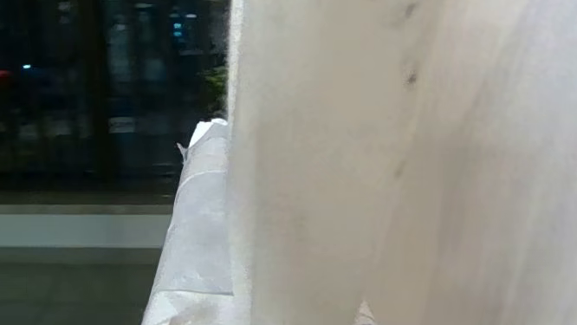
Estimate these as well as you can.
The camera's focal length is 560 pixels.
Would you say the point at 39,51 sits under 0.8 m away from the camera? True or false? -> False.
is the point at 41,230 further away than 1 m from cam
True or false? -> True.
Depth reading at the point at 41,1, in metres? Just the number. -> 1.84
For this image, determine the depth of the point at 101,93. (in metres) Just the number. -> 2.01
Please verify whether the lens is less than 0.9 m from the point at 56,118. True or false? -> False.
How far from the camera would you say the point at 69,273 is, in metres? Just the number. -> 2.03
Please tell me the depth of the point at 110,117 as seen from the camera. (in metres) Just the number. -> 2.07
